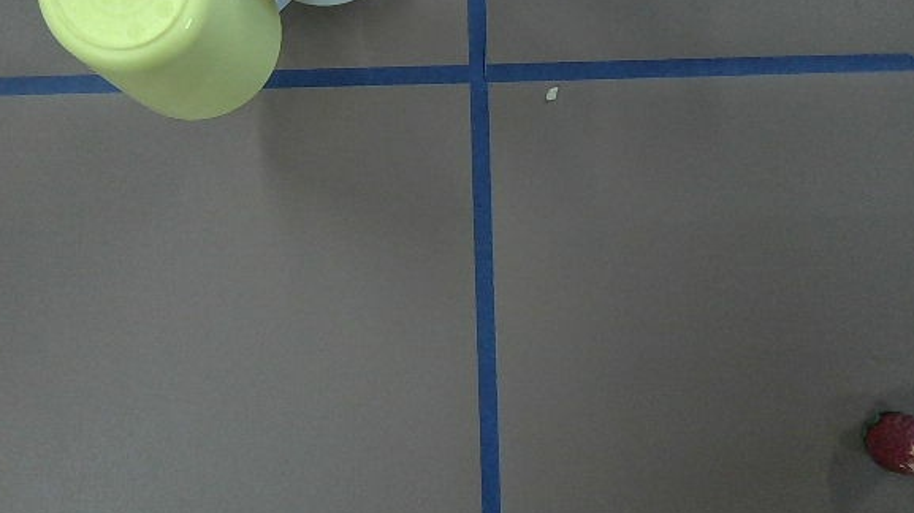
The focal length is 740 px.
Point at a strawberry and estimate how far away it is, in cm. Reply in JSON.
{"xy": [897, 437], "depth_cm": 36.7}
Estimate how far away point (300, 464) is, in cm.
39.2
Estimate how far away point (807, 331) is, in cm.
39.3
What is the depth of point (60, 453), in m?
0.392
